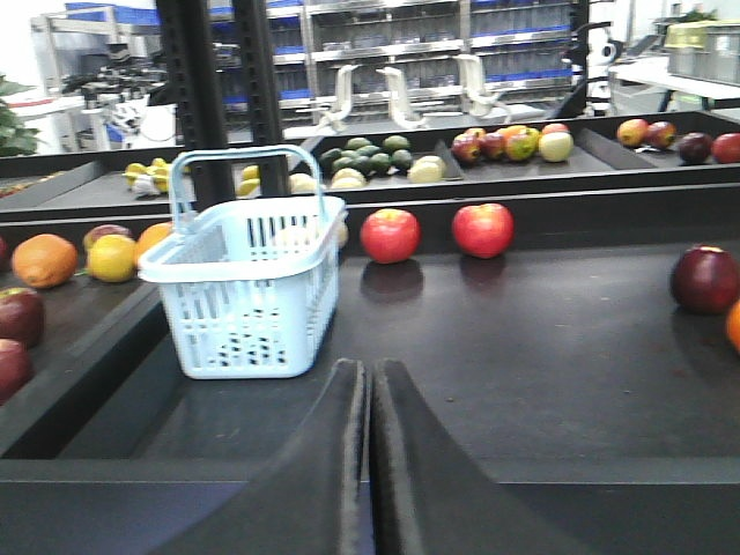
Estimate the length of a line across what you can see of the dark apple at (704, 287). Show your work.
True span ≈ 8.2 cm
Edges: (704, 245), (704, 312)
Span in pixels = 312 − 245 = 67 px
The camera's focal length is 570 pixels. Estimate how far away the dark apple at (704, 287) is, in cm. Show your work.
Distance = focal length × true span ÷ span in pixels = 570 × 8.2 ÷ 67 = 69.8 cm
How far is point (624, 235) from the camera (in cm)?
99.4
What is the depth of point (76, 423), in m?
0.56
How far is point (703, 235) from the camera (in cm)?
96.3
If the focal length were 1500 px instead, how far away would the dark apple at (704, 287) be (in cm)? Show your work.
Distance = focal length × true span ÷ span in pixels = 1500 × 8.2 ÷ 67 = 183.6 cm
